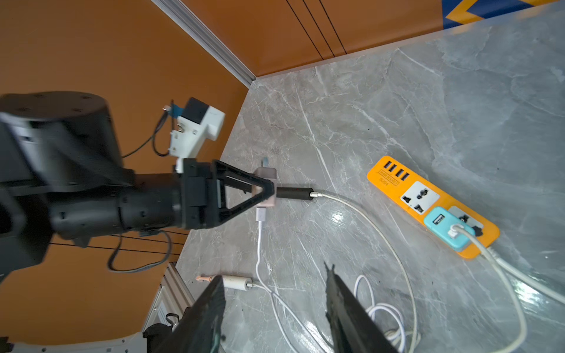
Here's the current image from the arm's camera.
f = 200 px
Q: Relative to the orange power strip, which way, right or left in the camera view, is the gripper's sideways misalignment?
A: left
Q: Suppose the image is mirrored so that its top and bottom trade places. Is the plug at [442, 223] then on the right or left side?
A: right
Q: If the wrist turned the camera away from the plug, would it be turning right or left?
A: left
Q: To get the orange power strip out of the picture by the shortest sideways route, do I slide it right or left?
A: right
